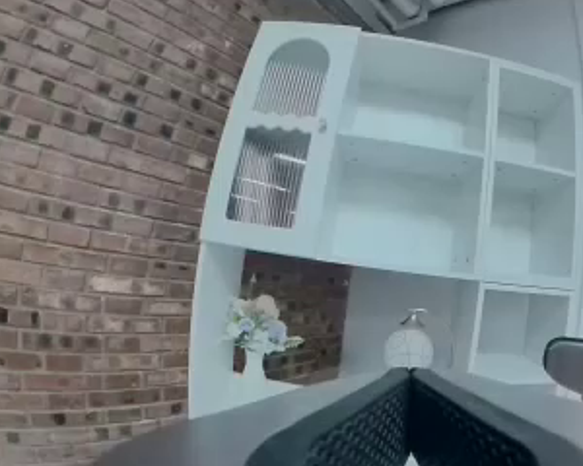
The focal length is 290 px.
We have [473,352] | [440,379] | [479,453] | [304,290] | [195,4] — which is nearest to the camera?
[479,453]

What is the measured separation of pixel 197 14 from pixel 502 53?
1.268 metres

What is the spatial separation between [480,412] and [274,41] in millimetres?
947

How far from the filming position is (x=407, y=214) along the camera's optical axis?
2.901ft

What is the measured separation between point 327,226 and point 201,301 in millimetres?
383

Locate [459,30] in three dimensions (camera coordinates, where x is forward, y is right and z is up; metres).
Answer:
(1.159, 0.780, 1.091)

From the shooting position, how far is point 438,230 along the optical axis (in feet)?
2.789

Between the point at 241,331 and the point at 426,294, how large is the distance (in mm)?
750

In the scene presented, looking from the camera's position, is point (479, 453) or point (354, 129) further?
point (354, 129)

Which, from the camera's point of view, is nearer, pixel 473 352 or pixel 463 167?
pixel 473 352

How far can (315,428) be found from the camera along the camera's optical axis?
0.070 m

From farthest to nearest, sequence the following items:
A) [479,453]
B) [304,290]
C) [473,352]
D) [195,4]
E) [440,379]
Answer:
[304,290] > [195,4] > [473,352] > [440,379] > [479,453]

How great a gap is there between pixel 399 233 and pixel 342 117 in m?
0.404

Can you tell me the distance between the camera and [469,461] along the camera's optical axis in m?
0.062

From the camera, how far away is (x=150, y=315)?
0.959 metres

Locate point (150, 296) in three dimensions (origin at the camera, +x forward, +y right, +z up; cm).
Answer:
(96.0, -44.7, -19.2)

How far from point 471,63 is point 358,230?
631 millimetres

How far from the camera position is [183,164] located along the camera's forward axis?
992mm

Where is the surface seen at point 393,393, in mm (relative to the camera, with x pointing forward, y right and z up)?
(90, 31, -56)

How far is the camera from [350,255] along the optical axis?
93.4 cm

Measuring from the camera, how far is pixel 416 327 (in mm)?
717

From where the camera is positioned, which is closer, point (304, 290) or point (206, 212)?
point (206, 212)

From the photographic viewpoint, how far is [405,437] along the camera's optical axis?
0.303 ft
